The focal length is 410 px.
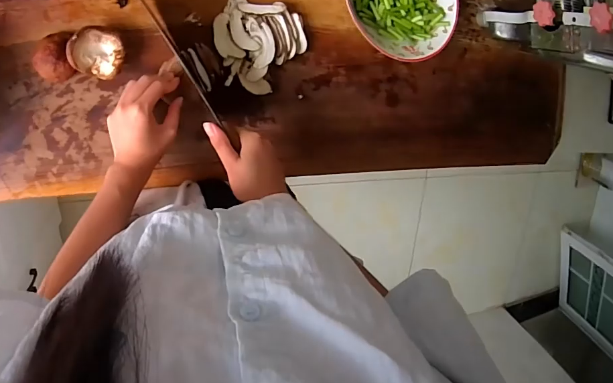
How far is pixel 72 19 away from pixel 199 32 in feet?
0.519

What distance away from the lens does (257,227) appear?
0.296m

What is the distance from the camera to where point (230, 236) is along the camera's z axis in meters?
0.285

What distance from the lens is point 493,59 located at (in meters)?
0.624

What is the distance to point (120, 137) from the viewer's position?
422 mm

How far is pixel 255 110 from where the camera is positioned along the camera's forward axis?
518 mm

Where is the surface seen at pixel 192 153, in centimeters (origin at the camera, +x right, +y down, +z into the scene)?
(-14.4, -4.9, 50.8)

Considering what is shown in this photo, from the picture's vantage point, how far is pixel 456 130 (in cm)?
64.9

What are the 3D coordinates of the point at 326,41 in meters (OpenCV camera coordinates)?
(0.035, -0.195, 0.521)

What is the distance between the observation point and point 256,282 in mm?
238

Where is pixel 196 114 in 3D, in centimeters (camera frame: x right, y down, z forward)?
(-13.8, -10.0, 50.6)

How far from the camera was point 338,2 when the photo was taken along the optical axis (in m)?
0.518

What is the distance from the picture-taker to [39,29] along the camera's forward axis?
15.52 inches
